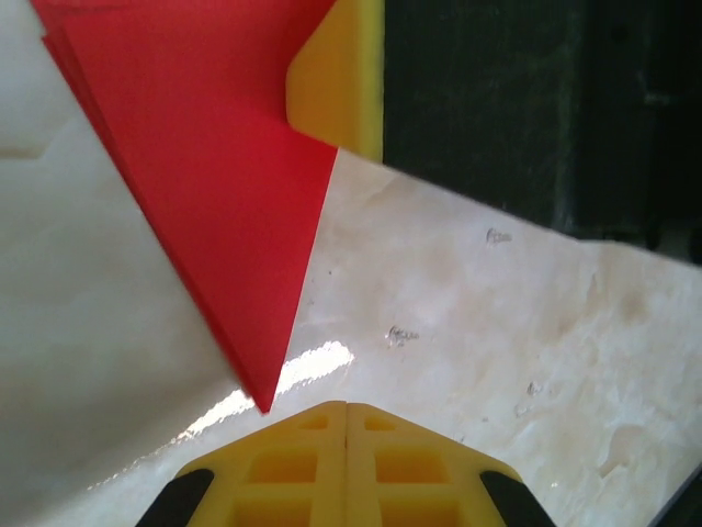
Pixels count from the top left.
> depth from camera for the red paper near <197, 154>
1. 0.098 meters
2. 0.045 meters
1
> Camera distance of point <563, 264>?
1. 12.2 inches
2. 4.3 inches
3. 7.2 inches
3
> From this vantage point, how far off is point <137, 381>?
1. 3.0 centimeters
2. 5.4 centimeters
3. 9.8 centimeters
3
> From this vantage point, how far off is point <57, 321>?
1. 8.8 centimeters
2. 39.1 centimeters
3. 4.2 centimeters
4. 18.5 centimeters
1
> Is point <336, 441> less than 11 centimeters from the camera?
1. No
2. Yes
2
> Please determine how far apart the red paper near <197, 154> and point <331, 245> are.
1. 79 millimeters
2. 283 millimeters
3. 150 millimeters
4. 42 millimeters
4
